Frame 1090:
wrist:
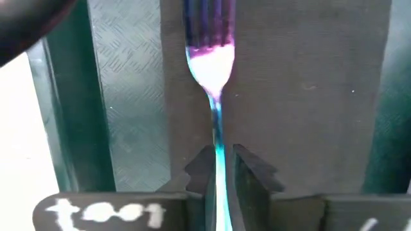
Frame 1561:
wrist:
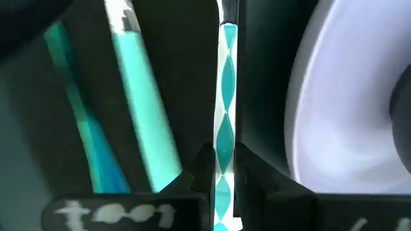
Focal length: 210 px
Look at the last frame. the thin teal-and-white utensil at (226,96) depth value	10 cm
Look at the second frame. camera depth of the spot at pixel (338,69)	14 cm
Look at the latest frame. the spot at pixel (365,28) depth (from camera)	14 cm
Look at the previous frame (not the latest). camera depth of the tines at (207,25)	10 cm
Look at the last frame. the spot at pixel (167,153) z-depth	13 cm
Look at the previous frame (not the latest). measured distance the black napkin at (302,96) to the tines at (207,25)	7 cm
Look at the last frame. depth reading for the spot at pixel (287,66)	14 cm
